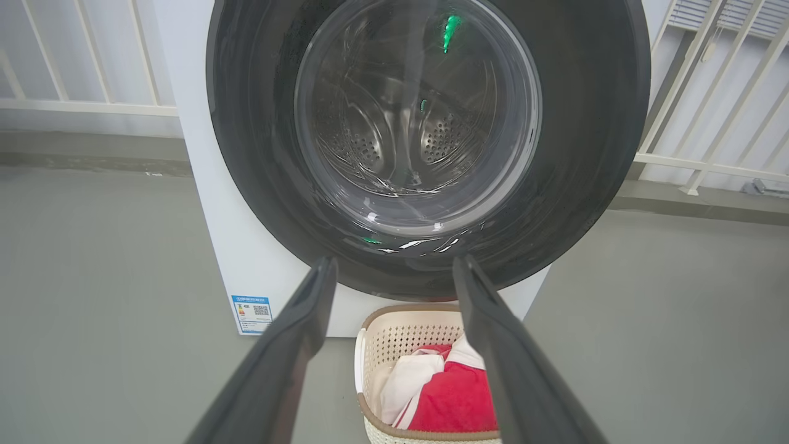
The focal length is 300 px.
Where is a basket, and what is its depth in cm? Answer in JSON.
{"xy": [404, 327], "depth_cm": 60.4}
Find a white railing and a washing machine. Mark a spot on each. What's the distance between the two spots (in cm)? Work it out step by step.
White railing: at (697, 161), depth ~ 152.6 cm
Washing machine: at (456, 87), depth ~ 42.2 cm
Offset in the image plane ~ 155.9 cm
Depth offset = 152.6 - 42.2 = 110.4 cm
Straight-line distance = sqrt(offset in the image plane**2 + depth offset**2) = sqrt(155.9**2 + 110.4**2) = 191.0 cm
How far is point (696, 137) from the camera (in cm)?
147.5
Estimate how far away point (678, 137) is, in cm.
149.6
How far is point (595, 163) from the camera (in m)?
0.402
